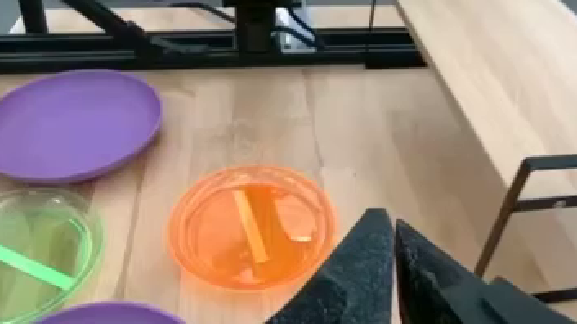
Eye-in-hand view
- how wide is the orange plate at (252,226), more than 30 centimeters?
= no
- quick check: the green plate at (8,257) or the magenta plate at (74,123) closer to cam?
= green plate
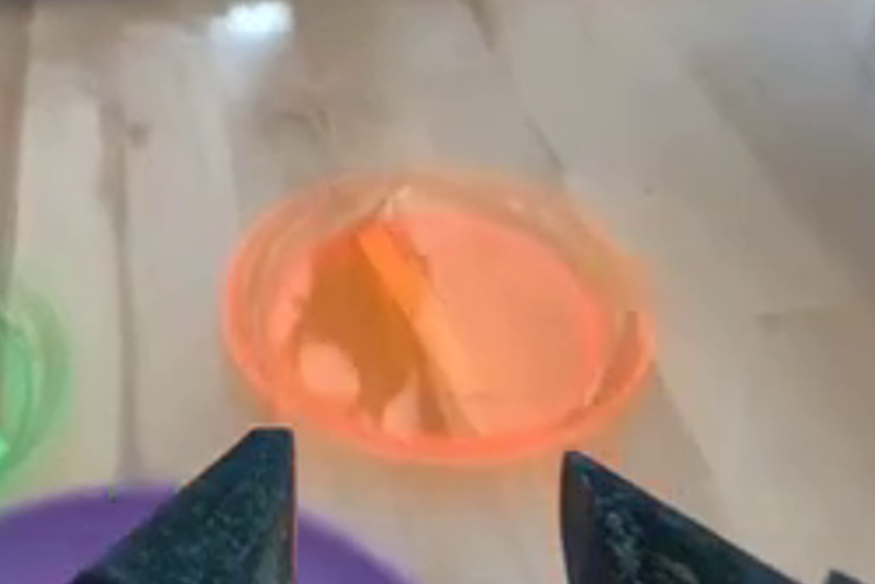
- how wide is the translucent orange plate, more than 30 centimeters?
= no
